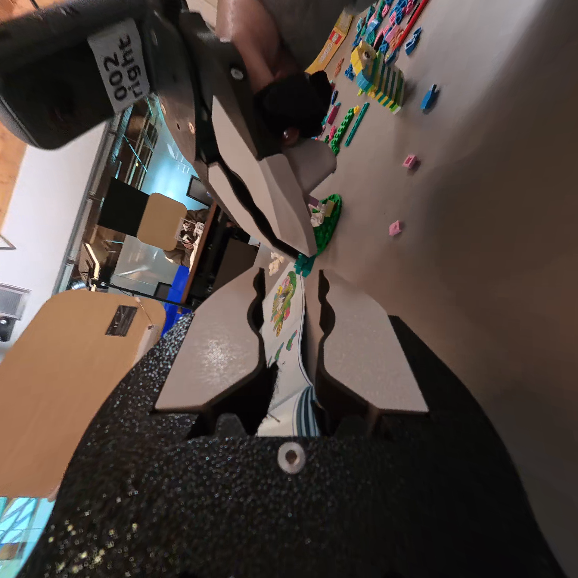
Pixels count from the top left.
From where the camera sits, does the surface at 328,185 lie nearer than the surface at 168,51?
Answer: No.
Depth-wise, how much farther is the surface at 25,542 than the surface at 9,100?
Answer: Roughly 326.5 cm.
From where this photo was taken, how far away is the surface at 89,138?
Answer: Roughly 311.9 cm.
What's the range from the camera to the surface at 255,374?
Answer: Roughly 7.1 cm.
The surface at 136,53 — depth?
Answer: Roughly 13.8 cm.
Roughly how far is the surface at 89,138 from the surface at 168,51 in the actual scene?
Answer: Roughly 430.4 cm.
